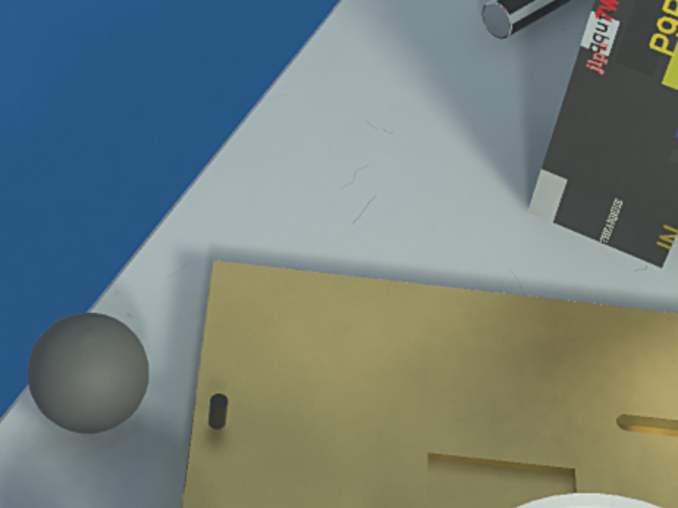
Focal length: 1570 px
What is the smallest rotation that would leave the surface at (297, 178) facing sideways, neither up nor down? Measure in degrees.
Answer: 90
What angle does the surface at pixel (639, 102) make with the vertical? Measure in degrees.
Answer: 0
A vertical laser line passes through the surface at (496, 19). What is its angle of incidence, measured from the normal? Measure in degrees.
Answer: 90
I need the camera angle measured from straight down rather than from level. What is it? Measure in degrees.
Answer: 42
